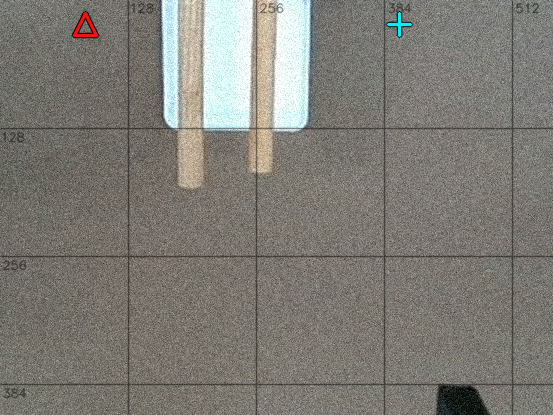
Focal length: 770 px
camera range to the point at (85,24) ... 21.2 inches
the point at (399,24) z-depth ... 21.3 inches
